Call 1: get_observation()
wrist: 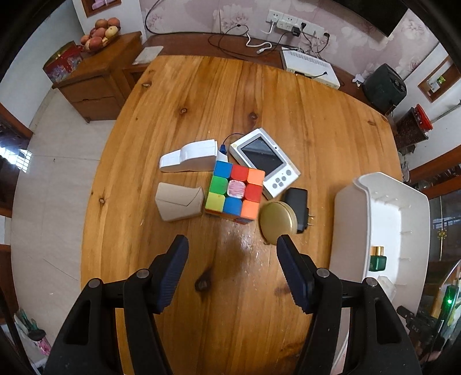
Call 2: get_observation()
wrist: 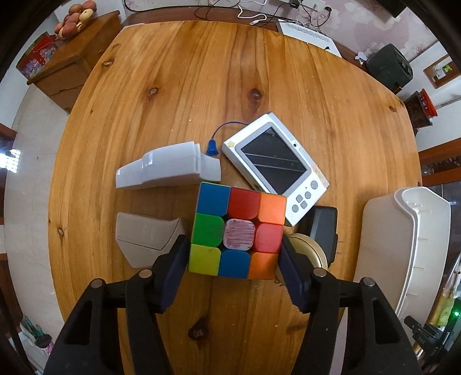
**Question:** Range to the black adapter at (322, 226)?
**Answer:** about 14.1 cm

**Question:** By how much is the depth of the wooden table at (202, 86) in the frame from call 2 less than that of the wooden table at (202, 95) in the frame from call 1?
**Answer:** 10.6 cm

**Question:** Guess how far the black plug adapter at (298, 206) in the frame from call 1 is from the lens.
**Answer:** about 21.6 cm

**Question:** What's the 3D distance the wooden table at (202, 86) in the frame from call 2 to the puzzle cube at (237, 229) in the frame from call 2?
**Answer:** about 15.5 cm

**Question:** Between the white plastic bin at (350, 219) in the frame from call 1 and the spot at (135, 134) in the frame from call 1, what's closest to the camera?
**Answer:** the white plastic bin at (350, 219) in the frame from call 1

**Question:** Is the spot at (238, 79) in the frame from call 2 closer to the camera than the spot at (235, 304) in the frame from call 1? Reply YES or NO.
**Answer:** YES

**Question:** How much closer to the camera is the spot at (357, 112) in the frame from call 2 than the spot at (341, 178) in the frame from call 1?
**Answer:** 6.6 cm

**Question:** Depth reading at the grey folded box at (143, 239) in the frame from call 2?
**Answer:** about 12.0 cm

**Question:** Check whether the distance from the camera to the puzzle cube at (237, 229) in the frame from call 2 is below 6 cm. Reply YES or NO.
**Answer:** NO

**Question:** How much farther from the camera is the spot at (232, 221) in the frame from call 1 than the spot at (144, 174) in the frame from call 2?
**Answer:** 12.0 cm

